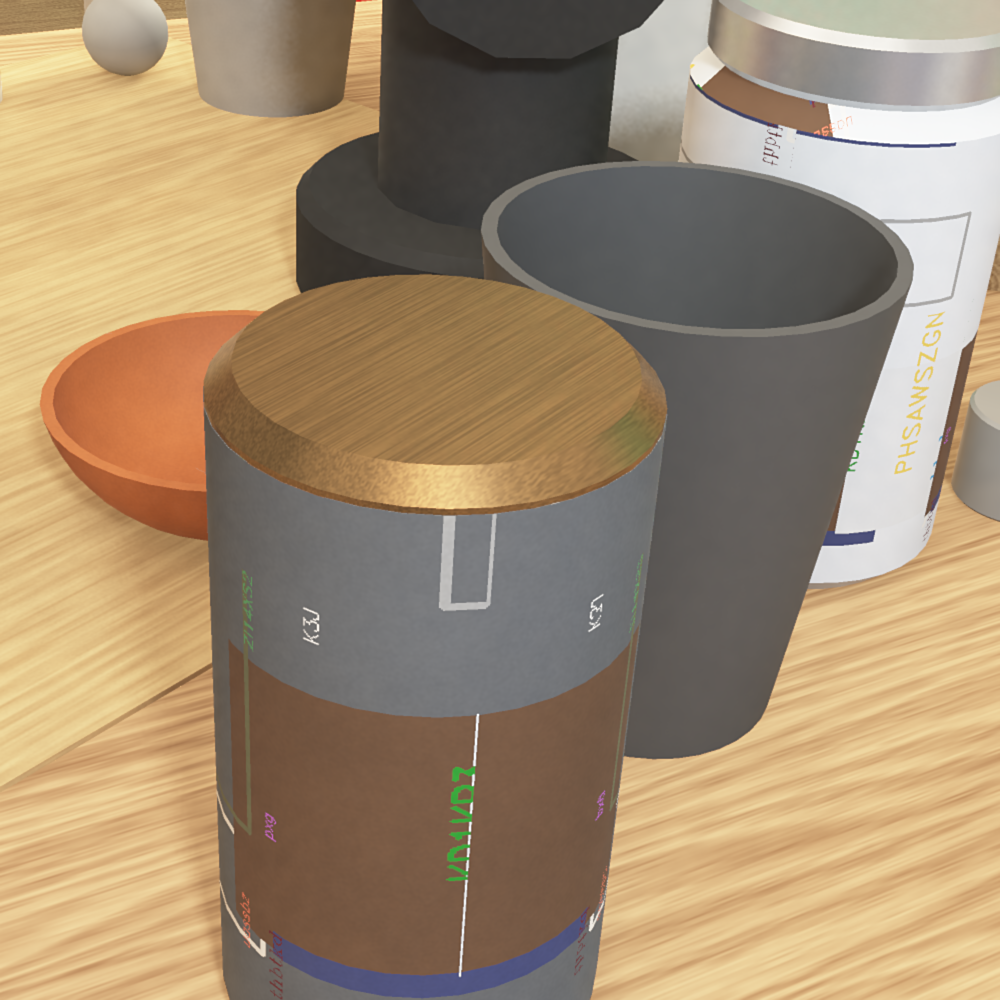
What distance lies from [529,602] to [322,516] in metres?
0.030

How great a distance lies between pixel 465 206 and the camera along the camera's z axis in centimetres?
50.0

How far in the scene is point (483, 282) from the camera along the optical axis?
26.8 centimetres

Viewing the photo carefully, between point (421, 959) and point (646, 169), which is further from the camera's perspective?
point (646, 169)

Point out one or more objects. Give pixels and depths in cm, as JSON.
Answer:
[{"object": "can", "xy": [423, 636], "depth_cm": 23.0}, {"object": "ball", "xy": [125, 35], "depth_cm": 68.1}]

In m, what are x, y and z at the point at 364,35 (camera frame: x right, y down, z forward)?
(-0.061, -0.208, 0.773)

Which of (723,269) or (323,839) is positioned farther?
(723,269)

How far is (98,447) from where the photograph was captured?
0.430m

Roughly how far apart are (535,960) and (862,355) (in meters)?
0.122

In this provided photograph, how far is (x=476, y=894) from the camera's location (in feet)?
0.842

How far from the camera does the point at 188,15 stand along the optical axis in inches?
26.29

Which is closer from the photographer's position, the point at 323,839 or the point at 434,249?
the point at 323,839

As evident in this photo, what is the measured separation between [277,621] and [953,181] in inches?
7.70

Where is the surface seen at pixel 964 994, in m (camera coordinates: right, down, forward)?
(0.084, 0.089, 0.312)

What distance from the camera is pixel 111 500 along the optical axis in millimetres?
398

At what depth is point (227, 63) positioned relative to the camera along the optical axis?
661 mm

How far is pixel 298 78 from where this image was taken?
0.665 metres

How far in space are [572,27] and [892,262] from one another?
16.0 cm
